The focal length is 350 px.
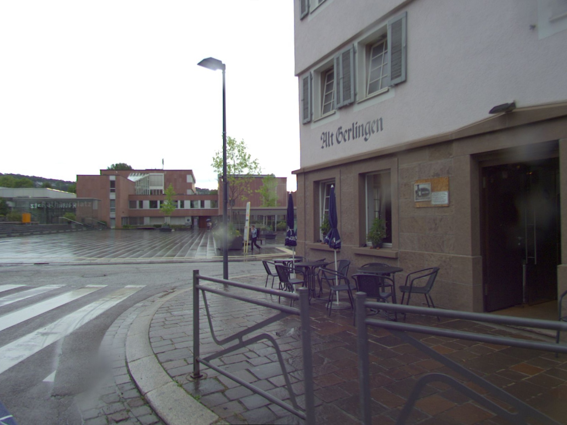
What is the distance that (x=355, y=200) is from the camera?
24.2ft

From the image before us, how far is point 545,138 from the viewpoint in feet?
14.9

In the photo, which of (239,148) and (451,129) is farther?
(239,148)

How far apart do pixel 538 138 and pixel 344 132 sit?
3.63 m

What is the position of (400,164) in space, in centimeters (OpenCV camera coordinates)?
(206, -83, 641)

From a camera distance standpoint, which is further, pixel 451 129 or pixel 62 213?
pixel 62 213

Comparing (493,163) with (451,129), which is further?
(451,129)

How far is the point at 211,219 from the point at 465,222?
71.2 meters

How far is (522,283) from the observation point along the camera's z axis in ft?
18.8

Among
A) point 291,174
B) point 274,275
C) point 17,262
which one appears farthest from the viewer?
point 17,262

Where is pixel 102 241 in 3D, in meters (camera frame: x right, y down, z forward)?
(-32.17, 5.02, 60.64)

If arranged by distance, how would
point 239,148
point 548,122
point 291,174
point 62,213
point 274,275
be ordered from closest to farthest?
point 548,122
point 291,174
point 274,275
point 239,148
point 62,213

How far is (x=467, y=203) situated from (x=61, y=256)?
19.4 m

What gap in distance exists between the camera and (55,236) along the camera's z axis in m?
38.9

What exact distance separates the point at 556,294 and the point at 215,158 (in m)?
18.9

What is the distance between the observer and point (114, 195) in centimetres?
6139

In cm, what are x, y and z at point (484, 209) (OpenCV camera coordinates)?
(290, -4, 537)

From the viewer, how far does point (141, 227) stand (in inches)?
2717

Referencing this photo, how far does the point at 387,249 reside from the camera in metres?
6.85

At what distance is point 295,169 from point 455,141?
408cm

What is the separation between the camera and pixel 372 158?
691 centimetres

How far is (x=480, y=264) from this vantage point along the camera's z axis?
527 cm

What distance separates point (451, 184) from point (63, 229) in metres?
50.6
